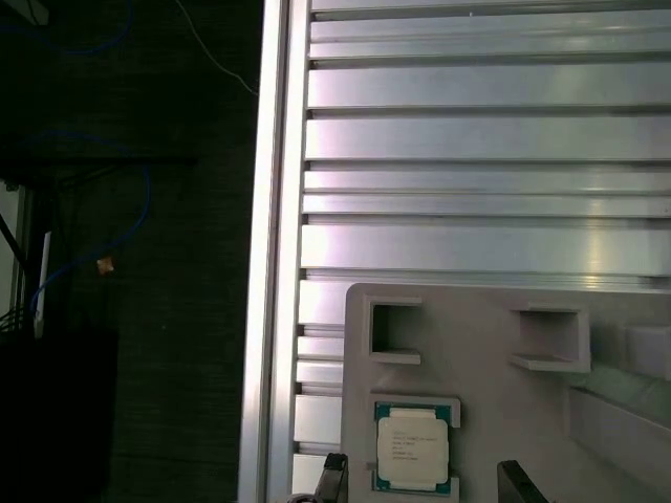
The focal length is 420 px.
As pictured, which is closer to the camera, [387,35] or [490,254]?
[490,254]

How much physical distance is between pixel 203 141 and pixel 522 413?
1.136 meters

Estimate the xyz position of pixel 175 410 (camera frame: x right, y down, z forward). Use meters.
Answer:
(-0.431, 0.411, 1.103)

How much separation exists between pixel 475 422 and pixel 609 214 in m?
0.167

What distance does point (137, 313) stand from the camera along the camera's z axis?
114.3cm

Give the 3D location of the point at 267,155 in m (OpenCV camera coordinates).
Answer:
(-0.051, -0.075, 0.306)

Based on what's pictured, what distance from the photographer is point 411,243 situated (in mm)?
290

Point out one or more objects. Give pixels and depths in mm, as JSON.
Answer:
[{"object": "cpu", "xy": [412, 446], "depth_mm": 255}]

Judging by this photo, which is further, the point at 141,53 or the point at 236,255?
the point at 141,53

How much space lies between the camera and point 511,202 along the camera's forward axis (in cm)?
28.7

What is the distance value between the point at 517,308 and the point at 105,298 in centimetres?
117.6

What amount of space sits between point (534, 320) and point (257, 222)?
0.657 ft

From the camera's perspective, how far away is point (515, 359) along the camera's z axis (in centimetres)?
25.8

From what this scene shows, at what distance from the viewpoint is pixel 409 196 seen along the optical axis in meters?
0.294

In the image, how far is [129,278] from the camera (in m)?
1.157

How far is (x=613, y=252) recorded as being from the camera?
0.277 metres

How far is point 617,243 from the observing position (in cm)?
27.7

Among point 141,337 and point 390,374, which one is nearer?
point 390,374
